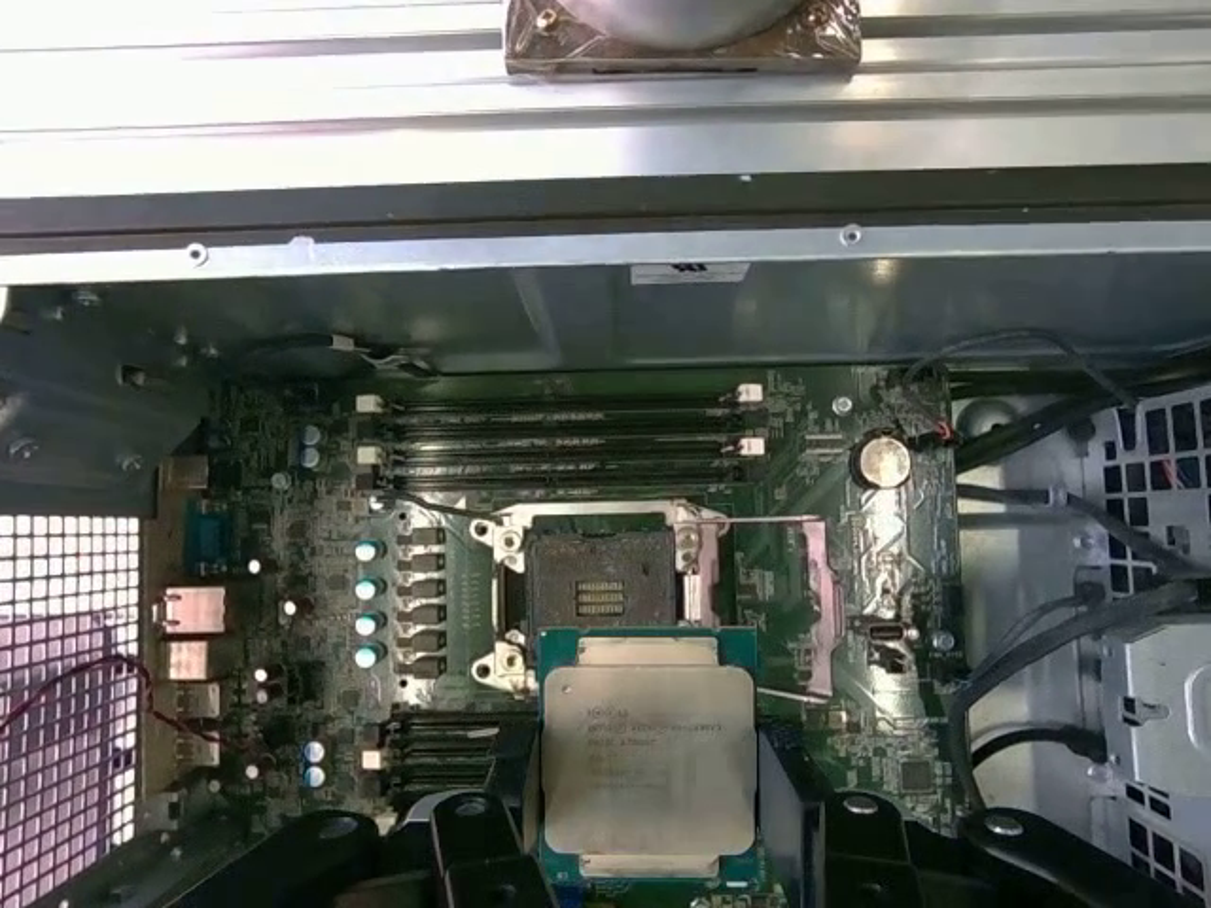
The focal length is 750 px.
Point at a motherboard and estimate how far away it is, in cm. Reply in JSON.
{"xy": [413, 549], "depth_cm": 30.0}
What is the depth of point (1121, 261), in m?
0.164
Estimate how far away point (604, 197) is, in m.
0.156
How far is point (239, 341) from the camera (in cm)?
25.0
